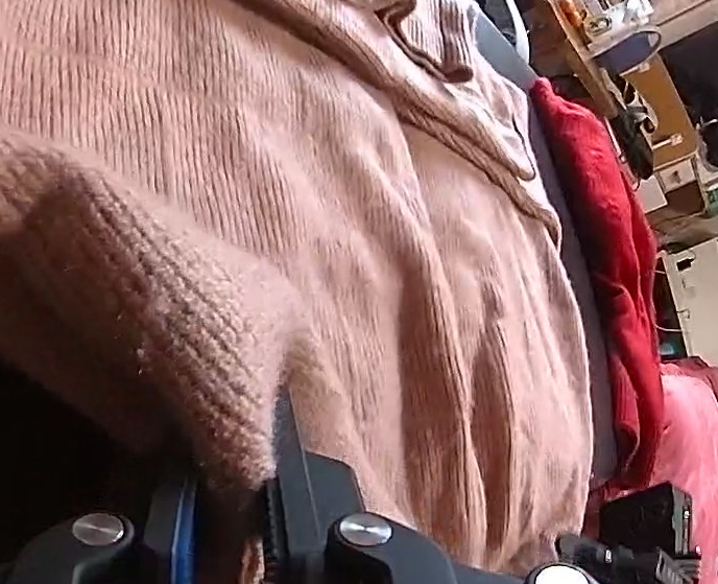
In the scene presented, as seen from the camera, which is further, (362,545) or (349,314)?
(349,314)

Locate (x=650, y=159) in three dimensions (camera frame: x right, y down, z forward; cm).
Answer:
(110.5, -45.5, 218.2)

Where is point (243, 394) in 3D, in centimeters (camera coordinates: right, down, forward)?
(-1.8, 1.7, 10.1)

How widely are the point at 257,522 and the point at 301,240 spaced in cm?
14.0

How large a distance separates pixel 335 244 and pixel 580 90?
5.350ft

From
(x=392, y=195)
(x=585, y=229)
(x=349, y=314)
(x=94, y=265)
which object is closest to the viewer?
(x=94, y=265)

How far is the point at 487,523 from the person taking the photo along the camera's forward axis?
299 millimetres

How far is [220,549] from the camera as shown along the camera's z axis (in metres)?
0.097

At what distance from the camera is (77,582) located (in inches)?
2.63

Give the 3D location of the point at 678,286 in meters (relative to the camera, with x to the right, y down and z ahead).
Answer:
(1.608, 0.009, 2.923)

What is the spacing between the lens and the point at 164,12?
209 millimetres

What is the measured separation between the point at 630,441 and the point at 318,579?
2.067 ft

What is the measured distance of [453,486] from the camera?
261 mm

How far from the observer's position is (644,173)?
2.198 meters

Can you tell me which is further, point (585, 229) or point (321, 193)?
point (585, 229)

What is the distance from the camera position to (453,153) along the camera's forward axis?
390mm

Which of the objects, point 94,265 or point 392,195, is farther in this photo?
point 392,195

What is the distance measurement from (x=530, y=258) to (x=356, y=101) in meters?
0.209

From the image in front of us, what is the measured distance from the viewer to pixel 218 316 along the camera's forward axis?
0.343 ft

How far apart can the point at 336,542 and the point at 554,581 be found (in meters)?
0.030

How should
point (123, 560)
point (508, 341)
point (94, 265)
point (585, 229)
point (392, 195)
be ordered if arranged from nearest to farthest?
point (123, 560), point (94, 265), point (392, 195), point (508, 341), point (585, 229)

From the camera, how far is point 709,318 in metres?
2.831

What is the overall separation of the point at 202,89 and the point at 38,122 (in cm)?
7.4
